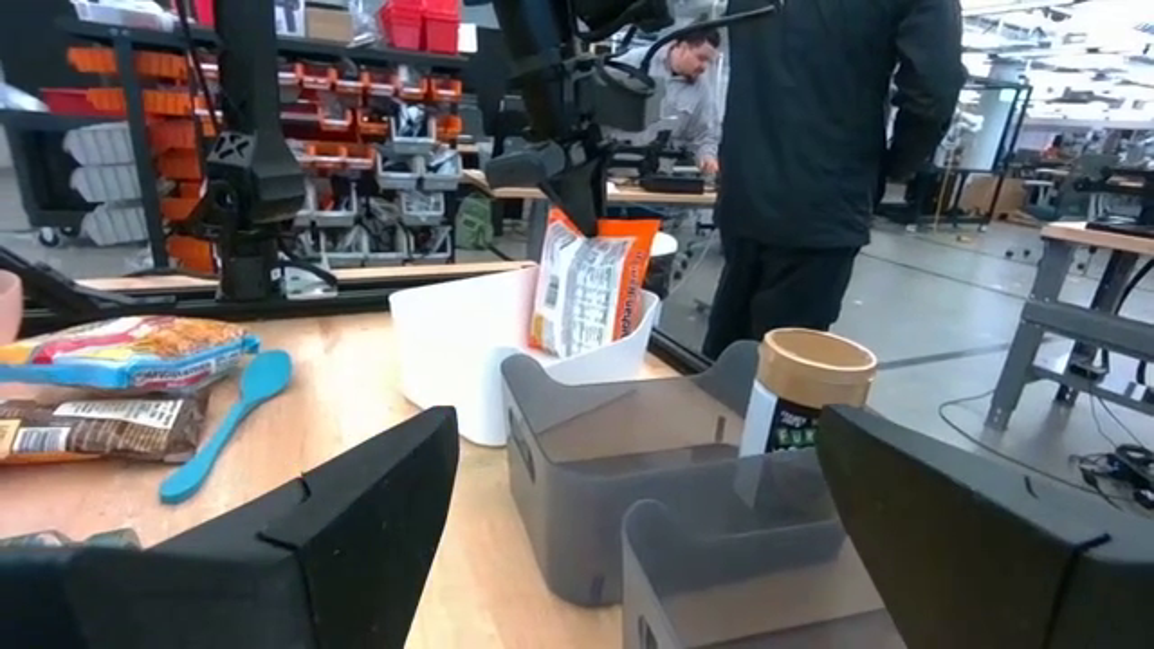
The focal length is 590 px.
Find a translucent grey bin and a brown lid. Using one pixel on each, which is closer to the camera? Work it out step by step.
Translucent grey bin: pixel (619, 444), depth ≈ 41.3 cm
Brown lid: pixel (815, 368), depth ≈ 29.1 cm
Comparison: 29.1 < 41.3
Answer: brown lid
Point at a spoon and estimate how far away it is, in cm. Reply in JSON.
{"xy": [265, 375], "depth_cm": 45.9}
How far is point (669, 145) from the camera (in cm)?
264.6
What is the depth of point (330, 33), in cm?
199.5
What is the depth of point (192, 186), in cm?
227.2
